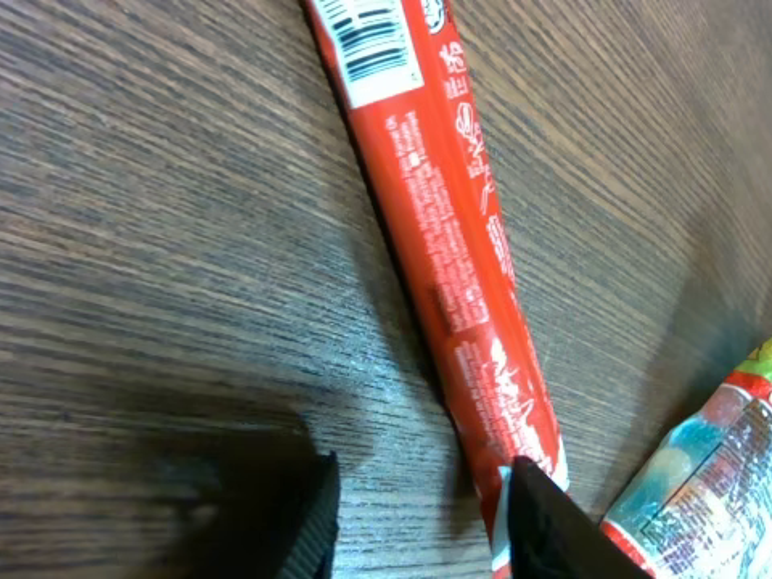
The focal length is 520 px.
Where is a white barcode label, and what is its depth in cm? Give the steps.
Location: (365, 23)
Endpoints: (337, 54), (407, 30)
Size in pixels = sqrt((407 - 337)^2 + (54 - 30)^2) = 74 px
Actual size ≈ 1.2 cm
Depth = focal length * actual size / size in pixels = 520 * 1.2 / 74 = 8.4 cm
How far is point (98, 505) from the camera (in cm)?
7.4
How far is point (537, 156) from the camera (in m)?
0.128
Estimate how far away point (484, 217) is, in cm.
9.4
